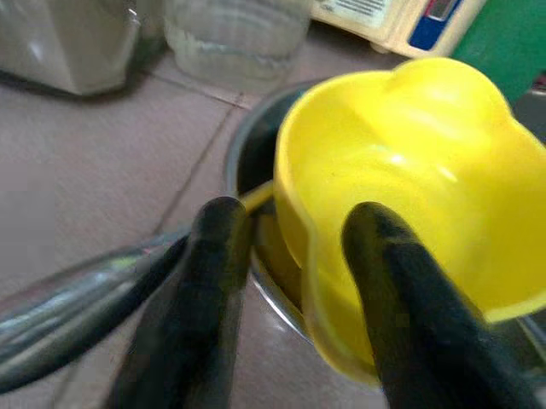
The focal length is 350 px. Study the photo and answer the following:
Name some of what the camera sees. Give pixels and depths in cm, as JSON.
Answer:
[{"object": "yellow bowl", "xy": [409, 179], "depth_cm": 18.0}]

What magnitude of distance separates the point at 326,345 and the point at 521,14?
22.5 centimetres

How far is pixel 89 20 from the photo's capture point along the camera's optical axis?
0.144m

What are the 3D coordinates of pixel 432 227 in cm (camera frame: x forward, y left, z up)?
(16.9, -7.9, -1.1)

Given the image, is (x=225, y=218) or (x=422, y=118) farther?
(x=422, y=118)

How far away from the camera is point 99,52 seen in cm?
15.6

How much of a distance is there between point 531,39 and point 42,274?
0.286m

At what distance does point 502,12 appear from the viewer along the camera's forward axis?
20.4cm

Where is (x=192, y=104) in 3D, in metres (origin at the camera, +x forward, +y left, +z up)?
(0.209, 0.049, 0.061)

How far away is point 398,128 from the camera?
17.8 centimetres

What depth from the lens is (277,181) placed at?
0.118m

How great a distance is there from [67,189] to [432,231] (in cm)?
17.7

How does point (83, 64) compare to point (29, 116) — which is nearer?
point (83, 64)

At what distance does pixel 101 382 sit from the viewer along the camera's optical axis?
120mm

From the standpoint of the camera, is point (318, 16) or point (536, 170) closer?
point (536, 170)

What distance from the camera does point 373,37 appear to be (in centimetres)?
23.3

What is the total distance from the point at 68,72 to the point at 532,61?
0.862 ft

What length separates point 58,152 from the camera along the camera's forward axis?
17.4 cm
